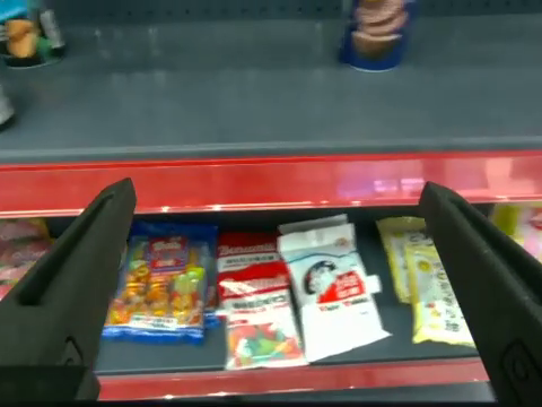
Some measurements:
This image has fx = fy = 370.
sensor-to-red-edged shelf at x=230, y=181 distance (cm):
28
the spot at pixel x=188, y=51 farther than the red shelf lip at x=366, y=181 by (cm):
13
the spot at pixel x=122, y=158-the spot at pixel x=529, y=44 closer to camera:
spot at pixel x=122, y=158
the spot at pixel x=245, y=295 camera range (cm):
62
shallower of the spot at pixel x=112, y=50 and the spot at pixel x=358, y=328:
spot at pixel x=112, y=50
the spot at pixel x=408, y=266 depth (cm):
69
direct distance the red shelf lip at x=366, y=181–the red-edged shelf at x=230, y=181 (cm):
10
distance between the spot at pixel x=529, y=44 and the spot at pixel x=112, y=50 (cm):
48
